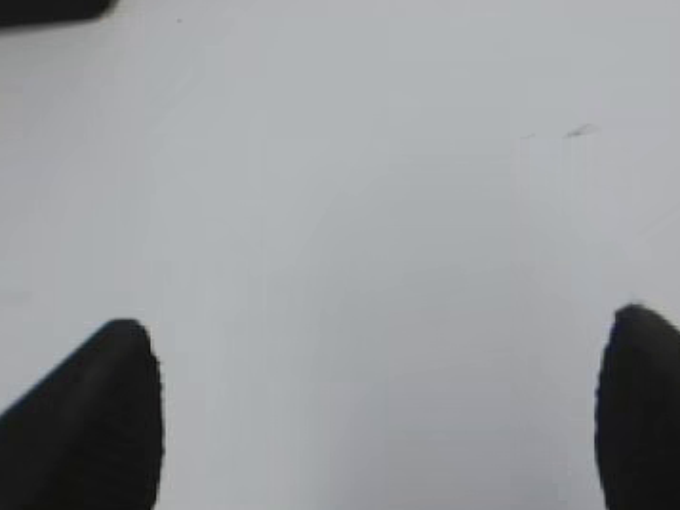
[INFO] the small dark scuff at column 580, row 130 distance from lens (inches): 15.5
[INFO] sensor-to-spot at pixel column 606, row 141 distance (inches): 15.3
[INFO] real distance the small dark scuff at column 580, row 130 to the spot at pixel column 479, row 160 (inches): 1.8
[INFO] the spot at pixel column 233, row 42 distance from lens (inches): 16.8
